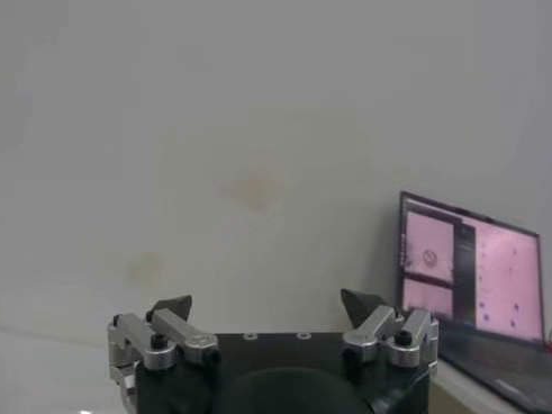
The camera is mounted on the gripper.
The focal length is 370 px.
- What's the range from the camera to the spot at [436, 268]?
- About 71.9 cm
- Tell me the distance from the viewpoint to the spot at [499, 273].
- About 77.5 cm
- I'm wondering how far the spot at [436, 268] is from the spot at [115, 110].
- About 64.8 cm
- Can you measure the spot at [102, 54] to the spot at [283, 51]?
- About 31.4 cm
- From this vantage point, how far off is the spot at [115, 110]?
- About 60.8 cm
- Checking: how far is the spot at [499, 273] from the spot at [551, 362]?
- About 17.6 cm
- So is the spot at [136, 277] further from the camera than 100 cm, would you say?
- Nope
